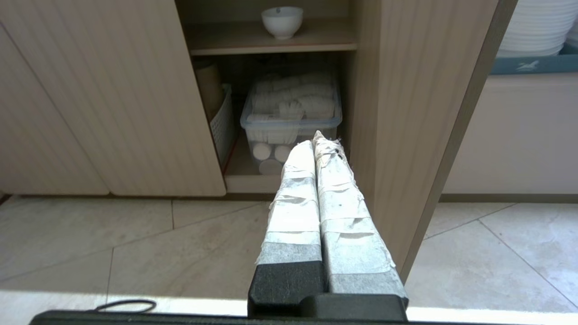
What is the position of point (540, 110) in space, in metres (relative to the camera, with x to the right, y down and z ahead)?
(0.662, -0.140, 0.756)

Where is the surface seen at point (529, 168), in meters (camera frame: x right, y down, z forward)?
(0.733, 0.015, 0.875)

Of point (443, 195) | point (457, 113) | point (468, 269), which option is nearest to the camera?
point (457, 113)

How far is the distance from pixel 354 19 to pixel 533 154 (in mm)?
658

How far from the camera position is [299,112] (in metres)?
0.925

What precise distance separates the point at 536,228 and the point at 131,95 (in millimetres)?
1226

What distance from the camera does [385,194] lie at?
0.546 m

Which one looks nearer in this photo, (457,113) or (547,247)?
(457,113)

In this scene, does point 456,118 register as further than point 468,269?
No

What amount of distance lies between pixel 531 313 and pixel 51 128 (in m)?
1.366

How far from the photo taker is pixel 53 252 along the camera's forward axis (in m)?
0.902

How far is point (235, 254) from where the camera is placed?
86.1 cm

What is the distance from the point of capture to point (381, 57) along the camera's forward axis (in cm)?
52.2

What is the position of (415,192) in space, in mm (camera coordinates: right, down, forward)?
(181, 41, 416)

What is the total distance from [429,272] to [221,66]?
3.284 feet

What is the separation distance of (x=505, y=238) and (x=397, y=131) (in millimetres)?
662

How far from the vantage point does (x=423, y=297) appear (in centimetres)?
73.0

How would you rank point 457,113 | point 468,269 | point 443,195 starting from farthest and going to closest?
point 443,195 > point 468,269 > point 457,113

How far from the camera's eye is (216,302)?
752 millimetres

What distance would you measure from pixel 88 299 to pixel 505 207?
4.193 ft

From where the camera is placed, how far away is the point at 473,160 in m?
0.869

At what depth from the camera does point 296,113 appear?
0.921 m
